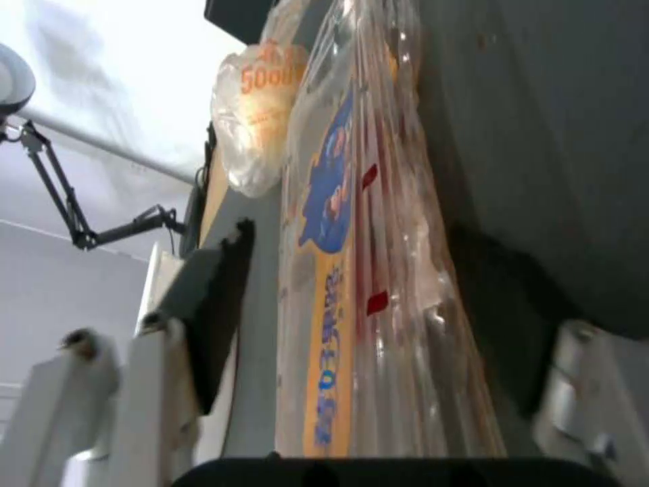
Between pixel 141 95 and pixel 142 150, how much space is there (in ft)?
0.53

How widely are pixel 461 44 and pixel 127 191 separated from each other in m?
1.02

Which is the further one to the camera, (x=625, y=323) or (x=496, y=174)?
(x=496, y=174)

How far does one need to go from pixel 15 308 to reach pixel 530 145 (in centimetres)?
126.2

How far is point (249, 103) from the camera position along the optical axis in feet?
0.83

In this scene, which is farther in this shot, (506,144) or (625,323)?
(506,144)

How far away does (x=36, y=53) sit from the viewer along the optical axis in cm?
70.4

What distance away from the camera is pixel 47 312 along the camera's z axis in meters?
0.98

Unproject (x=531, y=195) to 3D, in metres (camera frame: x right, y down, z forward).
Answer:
(0.068, -0.012, 0.109)

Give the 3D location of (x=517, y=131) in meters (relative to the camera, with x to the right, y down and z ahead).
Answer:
(0.068, -0.030, 0.117)

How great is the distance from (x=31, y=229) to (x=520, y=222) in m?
1.36

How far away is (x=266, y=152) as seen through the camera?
26.5cm

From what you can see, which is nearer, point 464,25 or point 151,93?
point 464,25

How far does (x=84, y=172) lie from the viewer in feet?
2.99

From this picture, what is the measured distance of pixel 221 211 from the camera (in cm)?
54.9

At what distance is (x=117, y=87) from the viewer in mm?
765

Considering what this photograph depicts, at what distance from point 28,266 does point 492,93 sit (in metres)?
1.29

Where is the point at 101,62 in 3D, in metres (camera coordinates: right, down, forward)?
(-0.489, -0.300, 0.720)

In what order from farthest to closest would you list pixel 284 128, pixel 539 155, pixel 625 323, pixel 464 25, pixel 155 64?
1. pixel 155 64
2. pixel 284 128
3. pixel 464 25
4. pixel 539 155
5. pixel 625 323

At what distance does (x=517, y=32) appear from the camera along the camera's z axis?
0.12 m

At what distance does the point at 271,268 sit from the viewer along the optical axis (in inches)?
11.71

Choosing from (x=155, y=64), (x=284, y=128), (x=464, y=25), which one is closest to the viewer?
(x=464, y=25)

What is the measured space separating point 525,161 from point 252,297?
0.862ft
